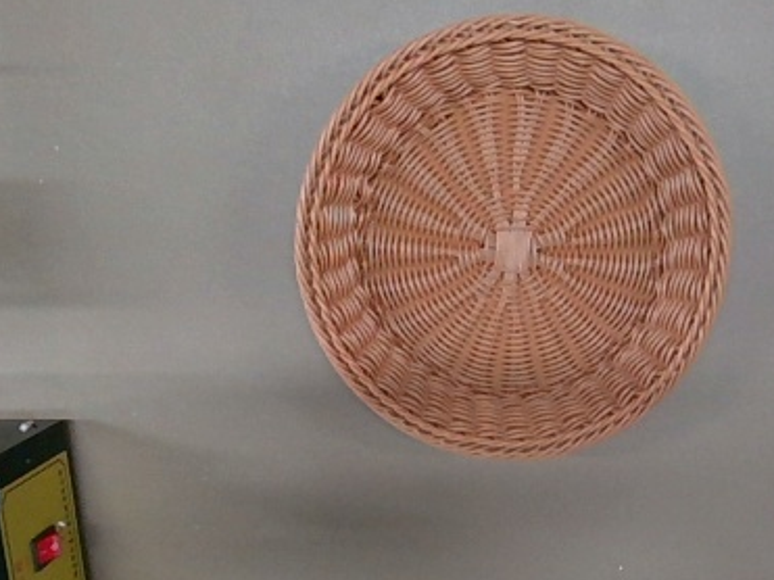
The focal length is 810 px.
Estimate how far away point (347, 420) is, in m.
0.635
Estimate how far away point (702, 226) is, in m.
0.552
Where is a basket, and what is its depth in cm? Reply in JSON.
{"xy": [516, 218], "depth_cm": 58.5}
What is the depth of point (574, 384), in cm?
60.9
